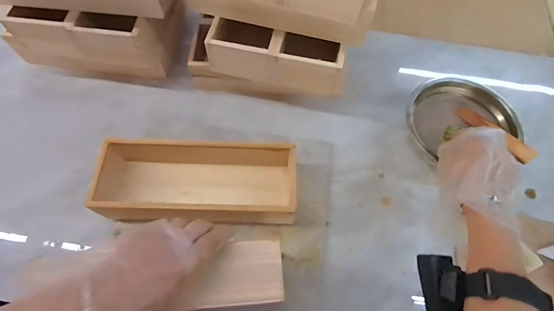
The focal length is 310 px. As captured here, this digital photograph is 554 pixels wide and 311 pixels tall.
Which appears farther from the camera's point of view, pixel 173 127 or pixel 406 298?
pixel 173 127

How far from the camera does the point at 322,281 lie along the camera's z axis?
17.12 inches

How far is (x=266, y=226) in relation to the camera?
45.2 centimetres

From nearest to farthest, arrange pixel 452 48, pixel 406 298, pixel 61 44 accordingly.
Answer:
pixel 406 298 < pixel 61 44 < pixel 452 48

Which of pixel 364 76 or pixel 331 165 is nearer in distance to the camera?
pixel 331 165

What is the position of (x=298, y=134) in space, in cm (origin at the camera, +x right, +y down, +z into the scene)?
(3.7, -3.6, 53.3)

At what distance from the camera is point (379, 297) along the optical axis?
433 mm

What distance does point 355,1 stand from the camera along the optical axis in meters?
0.355

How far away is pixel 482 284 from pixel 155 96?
52.8cm

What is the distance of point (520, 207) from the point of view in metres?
0.503

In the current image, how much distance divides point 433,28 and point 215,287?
69.9cm

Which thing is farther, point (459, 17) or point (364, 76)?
point (459, 17)

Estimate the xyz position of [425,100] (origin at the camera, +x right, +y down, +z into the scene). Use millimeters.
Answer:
(248, -91, 521)

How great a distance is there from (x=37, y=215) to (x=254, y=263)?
0.360 m

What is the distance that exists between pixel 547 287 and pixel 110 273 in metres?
0.562

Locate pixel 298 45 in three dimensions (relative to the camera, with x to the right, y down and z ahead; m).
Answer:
(0.032, -0.168, 0.479)

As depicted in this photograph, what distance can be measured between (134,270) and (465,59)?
0.692 meters

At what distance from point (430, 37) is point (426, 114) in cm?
27.6

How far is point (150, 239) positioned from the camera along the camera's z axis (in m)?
0.290

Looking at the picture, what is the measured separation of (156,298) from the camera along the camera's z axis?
26.4 centimetres

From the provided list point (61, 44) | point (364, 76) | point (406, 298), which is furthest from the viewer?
point (364, 76)

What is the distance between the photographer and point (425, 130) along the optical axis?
504mm

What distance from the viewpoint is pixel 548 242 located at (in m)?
0.463
